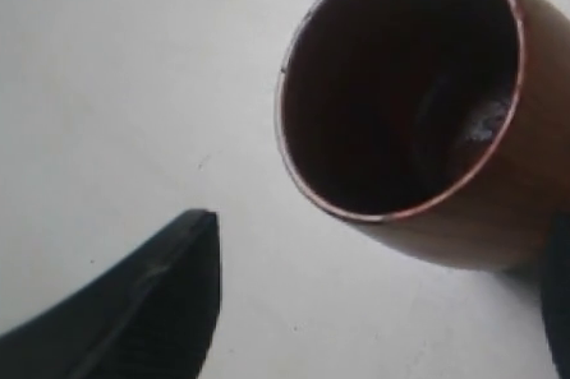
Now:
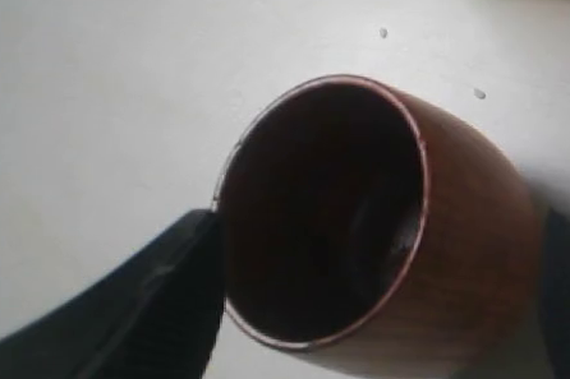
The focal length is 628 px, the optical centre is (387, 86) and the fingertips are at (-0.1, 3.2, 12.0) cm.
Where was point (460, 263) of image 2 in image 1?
[547, 149]
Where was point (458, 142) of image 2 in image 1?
[553, 20]
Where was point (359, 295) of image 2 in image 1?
[424, 180]
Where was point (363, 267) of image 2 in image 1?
[424, 155]
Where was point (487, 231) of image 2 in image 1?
out of view
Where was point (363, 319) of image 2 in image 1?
[444, 195]
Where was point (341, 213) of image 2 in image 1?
[407, 98]
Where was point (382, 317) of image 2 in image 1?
[464, 194]
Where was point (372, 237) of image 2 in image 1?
[435, 126]
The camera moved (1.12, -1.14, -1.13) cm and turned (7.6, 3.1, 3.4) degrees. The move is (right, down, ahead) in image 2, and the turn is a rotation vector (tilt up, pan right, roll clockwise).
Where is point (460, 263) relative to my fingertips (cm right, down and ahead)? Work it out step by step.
Match in image 1: (547, 149)
Lens distortion: small
Without the rotation = (547, 149) rotated by (-7.6, -3.1, -3.4) degrees = (520, 225)
Shift in x = 520 − 460 = 60 px
Pixels from centre = 520 − 387 = 133 px
Depth = (focal length × move right − pixels from centre × move ahead) / shift = (628 × 1.12 − 133 × (-1.13)) / 60 = (703.36 − (-150.29)) / 60 = 853.65 / 60 = 14.2 cm
Right of the camera = (x − centre x) × depth / focal length = (460 − 387) × 14.2 / 628 = 1.7 cm
Down from the camera = (y − centre y) × depth / focal length = (263 − 86) × 14.2 / 628 = 4.0 cm
From the fingertips = (right, down, depth) − fingertips = (1.7, 4.0, 14.2) − (-0.1, 3.2, 12.0) = (1.8, 0.8, 2.2) cm
Is that point where the fingertips would close? no
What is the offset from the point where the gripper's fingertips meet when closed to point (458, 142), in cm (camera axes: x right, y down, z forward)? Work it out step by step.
Match in image 1: (553, 20)
Lens distortion: small
Without the rotation = (553, 20) rotated by (-7.6, -3.1, -3.4) degrees = (515, 95)
Shift in x = 515 − 458 = 57 px
Pixels from centre = 515 − 387 = 128 px
Depth = (focal length × move right − pixels from centre × move ahead) / shift = (628 × 1.12 − 128 × (-1.13)) / 57 = (703.36 − (-144.64)) / 57 = 848 / 57 = 14.9 cm
Right of the camera = (x − centre x) × depth / focal length = (458 − 387) × 14.9 / 628 = 1.7 cm
Down from the camera = (y − centre y) × depth / focal length = (142 − 86) × 14.9 / 628 = 1.3 cm
From the fingertips = (right, down, depth) − fingertips = (1.7, 1.3, 14.9) − (-0.1, 3.2, 12.0) = (1.8, -1.9, 2.9) cm
Is that point where the fingertips would close? no
